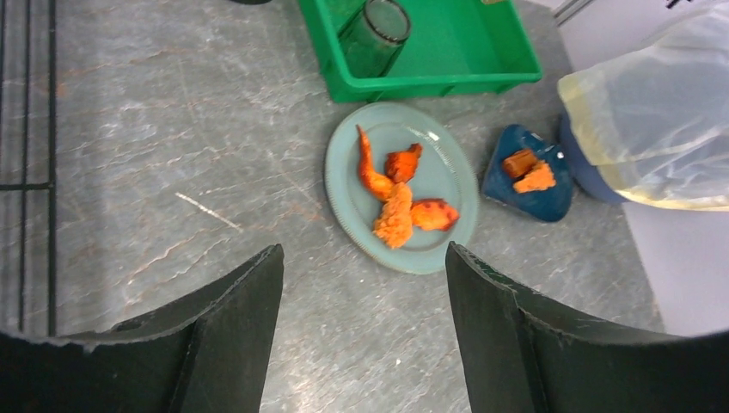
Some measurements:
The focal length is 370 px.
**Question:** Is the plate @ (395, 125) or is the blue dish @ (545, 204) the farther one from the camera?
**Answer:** The blue dish.

